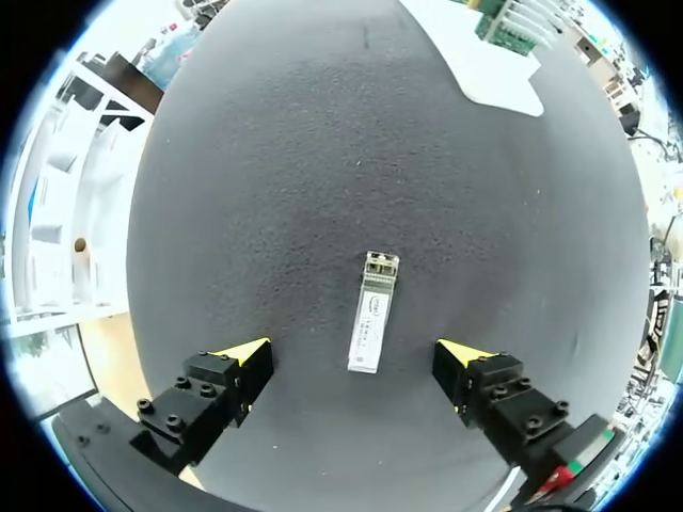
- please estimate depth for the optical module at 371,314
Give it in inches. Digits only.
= 3.9
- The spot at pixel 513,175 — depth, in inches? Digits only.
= 4.1
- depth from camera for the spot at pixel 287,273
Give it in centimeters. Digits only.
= 10.7
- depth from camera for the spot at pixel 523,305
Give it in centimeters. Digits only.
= 10.4
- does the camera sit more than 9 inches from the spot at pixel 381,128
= no
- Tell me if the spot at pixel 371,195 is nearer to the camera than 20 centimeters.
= yes
